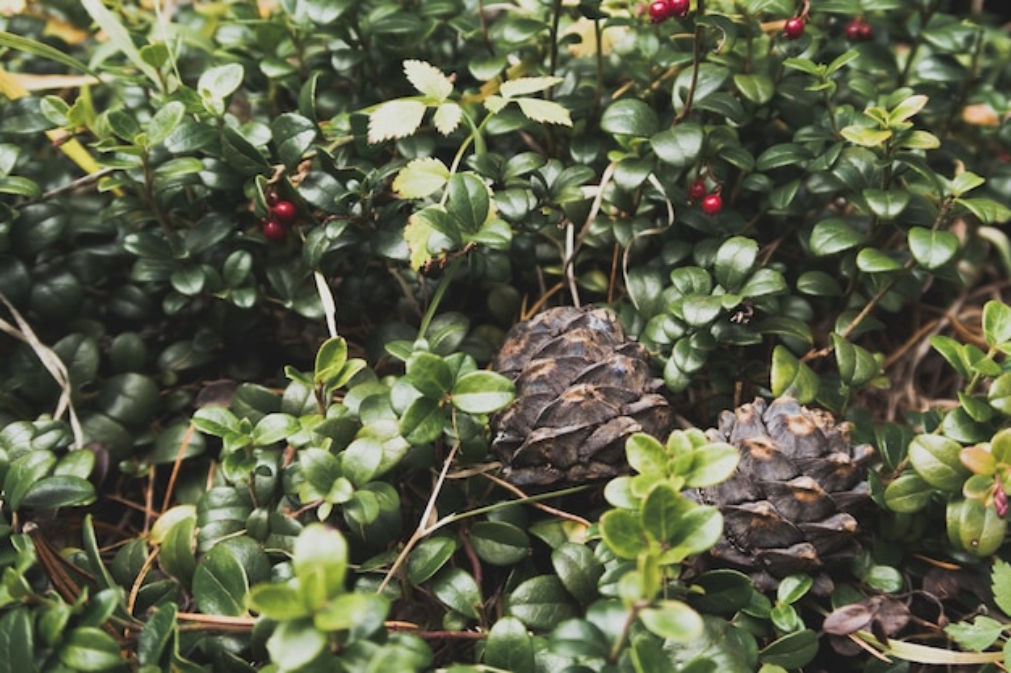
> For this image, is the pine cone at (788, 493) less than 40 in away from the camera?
Yes
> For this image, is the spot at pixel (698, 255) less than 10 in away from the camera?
No
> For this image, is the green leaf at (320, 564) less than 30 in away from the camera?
Yes
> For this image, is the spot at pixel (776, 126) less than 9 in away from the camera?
No
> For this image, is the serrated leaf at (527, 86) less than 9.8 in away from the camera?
No
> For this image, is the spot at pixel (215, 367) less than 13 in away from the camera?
No
